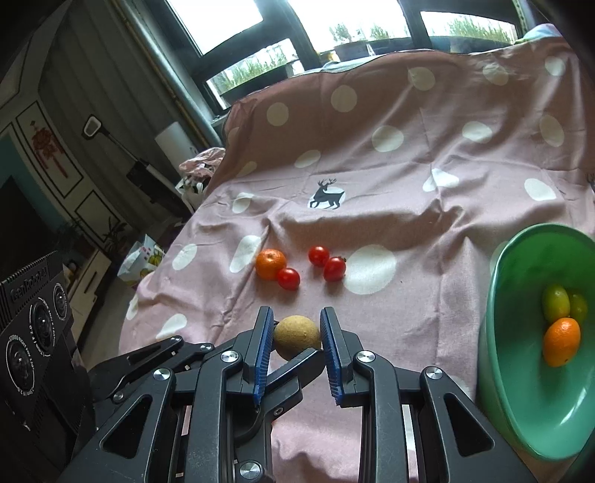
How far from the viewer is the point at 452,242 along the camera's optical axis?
204mm

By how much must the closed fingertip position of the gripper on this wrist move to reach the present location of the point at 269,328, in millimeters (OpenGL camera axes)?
(-14, 0, 21)

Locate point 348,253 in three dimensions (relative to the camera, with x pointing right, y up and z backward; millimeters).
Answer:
(67, 2, -293)

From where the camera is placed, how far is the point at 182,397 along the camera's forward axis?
0.062 metres

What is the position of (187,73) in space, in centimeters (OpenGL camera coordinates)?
(-64.2, 107.0, -91.6)

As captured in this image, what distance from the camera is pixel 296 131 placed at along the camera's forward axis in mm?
533

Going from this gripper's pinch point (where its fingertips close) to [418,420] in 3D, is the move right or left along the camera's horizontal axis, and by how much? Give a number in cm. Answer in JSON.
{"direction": "right", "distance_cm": 4.2}

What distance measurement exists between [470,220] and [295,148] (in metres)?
0.459

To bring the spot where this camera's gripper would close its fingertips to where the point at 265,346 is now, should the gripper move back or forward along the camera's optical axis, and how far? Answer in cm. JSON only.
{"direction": "back", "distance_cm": 4.0}

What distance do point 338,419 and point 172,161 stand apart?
126.7 cm

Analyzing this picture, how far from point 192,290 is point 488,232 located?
445mm

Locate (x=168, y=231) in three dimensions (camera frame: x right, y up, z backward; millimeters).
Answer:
(-957, 172, -1516)

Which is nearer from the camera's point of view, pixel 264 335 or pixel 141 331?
pixel 264 335

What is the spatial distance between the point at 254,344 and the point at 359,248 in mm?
228

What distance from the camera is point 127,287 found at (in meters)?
1.376

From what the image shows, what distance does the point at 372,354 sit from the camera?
0.079 meters

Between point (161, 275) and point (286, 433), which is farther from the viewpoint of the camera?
point (161, 275)

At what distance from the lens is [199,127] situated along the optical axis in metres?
1.014

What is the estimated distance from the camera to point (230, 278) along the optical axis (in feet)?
1.027

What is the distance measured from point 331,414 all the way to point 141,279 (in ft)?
3.414

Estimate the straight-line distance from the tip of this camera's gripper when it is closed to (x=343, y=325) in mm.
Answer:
120

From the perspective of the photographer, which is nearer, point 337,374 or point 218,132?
point 337,374

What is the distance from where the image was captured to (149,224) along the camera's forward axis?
1887mm

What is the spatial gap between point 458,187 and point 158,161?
5.024 feet

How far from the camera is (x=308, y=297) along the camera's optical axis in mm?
277

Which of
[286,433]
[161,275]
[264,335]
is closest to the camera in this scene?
[264,335]

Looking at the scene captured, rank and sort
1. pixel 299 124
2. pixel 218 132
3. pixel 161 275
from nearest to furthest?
pixel 161 275 → pixel 299 124 → pixel 218 132
